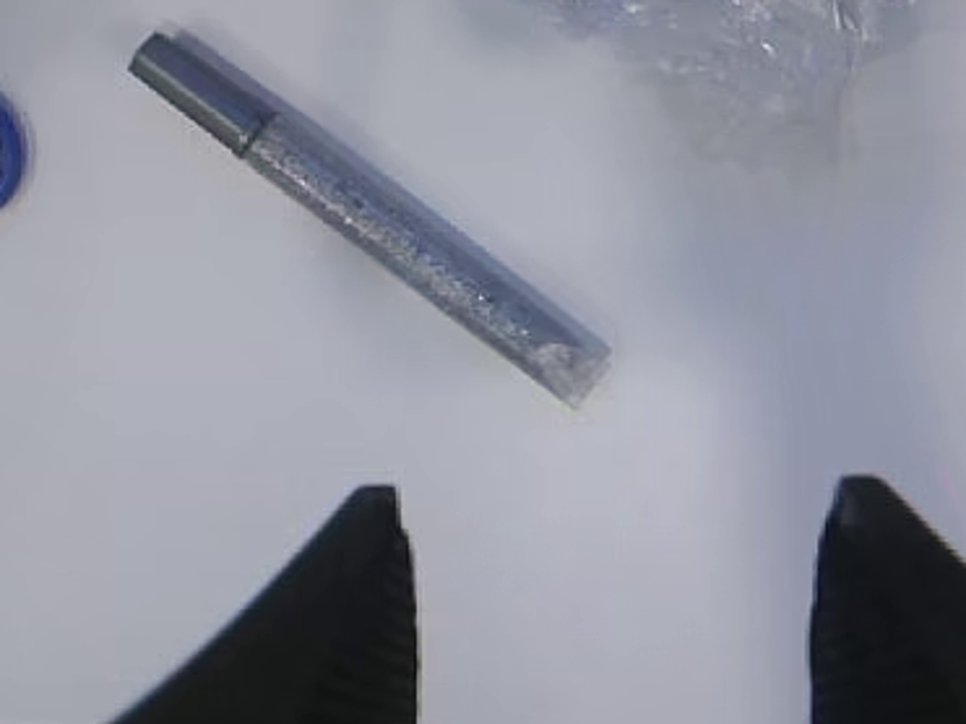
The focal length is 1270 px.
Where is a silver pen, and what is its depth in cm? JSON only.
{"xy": [287, 149], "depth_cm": 29.6}
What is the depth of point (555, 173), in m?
0.306
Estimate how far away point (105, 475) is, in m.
0.320
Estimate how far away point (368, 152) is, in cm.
30.6
